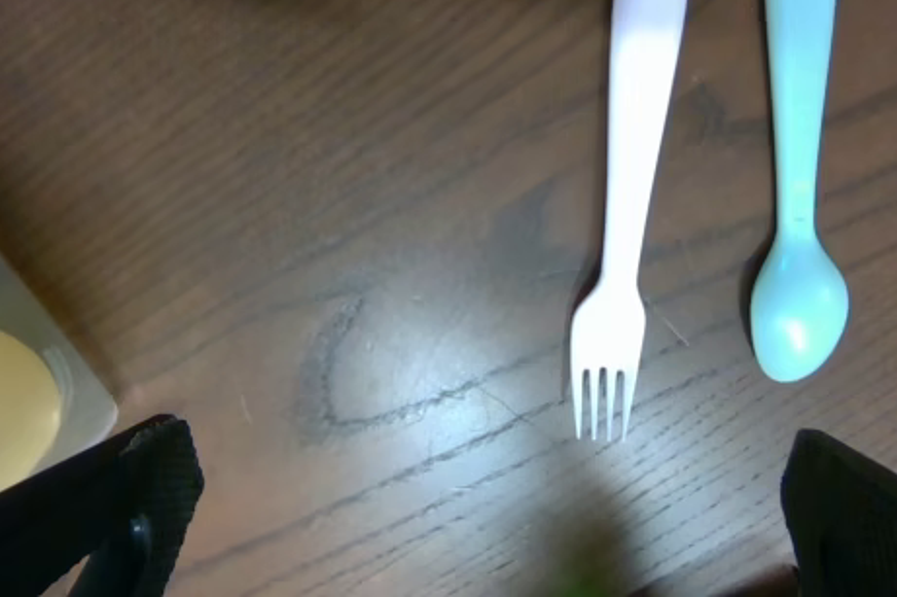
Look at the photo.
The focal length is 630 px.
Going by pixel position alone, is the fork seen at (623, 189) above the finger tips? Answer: yes
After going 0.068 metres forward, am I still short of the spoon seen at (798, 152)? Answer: yes
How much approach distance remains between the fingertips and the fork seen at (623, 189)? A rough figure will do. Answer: approx. 12 centimetres
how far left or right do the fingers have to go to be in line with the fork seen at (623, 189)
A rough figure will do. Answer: right by 5 centimetres
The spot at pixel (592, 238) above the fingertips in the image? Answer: yes
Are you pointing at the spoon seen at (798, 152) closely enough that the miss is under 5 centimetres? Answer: no
